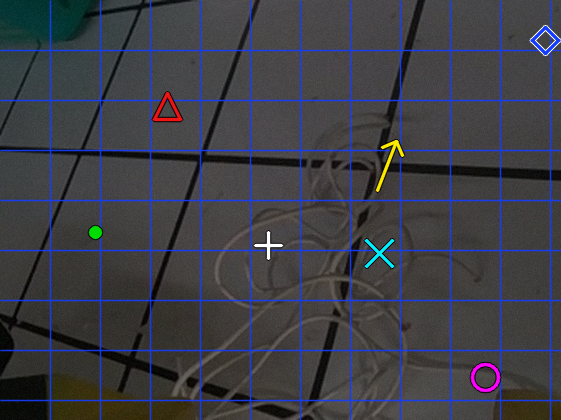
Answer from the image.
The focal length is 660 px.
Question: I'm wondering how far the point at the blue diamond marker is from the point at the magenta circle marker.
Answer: ~125 mm

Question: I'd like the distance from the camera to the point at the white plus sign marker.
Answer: ~277 mm

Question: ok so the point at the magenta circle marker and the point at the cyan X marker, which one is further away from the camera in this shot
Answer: The point at the cyan X marker

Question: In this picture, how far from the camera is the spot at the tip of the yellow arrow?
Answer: ~258 mm

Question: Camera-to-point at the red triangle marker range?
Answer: ~354 mm

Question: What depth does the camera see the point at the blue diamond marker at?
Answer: ~234 mm

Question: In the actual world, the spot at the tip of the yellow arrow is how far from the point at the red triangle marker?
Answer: ~146 mm

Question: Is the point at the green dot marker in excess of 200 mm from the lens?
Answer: Yes

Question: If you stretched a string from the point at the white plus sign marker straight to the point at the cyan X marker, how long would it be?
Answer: ~53 mm

